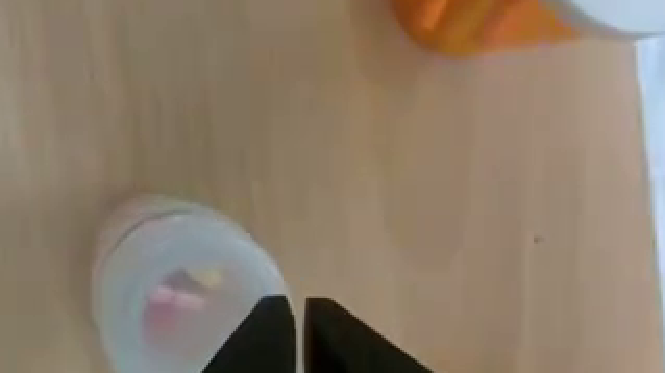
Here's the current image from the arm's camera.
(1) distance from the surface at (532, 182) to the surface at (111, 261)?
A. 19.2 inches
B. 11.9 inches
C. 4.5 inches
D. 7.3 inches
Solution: C. 4.5 inches
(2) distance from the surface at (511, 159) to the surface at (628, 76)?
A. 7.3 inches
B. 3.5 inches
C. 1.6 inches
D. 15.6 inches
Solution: C. 1.6 inches
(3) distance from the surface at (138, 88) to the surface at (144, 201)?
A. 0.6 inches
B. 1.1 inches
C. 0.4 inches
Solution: B. 1.1 inches
